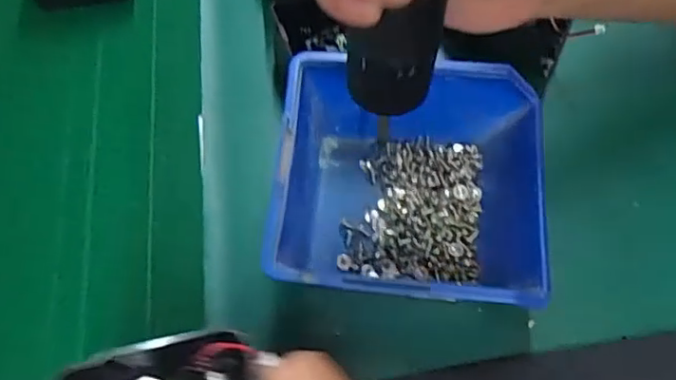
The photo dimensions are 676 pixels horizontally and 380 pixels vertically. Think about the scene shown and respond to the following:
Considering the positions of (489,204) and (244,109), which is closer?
(489,204)

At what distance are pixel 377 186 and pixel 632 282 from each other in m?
0.14

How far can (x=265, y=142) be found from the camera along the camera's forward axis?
1.109 feet

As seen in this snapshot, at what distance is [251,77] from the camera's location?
354mm

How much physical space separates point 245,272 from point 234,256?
0.01 m

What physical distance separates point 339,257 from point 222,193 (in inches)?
2.92

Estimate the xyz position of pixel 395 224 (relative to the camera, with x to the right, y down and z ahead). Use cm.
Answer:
(3.0, 1.8, 30.7)

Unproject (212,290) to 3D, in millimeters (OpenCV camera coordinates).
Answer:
(-63, 50, 298)

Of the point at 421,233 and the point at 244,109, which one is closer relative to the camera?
the point at 421,233

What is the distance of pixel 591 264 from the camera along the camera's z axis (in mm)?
306

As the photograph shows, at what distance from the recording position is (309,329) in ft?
0.96

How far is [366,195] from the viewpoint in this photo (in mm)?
316

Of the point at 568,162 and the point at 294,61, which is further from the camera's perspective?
the point at 568,162

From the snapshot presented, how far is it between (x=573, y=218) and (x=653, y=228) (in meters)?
0.04

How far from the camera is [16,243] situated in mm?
1251

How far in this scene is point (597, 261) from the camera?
1.006ft

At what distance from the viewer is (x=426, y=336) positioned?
0.960 feet

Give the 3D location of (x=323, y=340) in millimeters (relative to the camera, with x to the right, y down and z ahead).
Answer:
(-7, 73, 290)

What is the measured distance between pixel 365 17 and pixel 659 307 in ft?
0.72

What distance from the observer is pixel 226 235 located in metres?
0.31
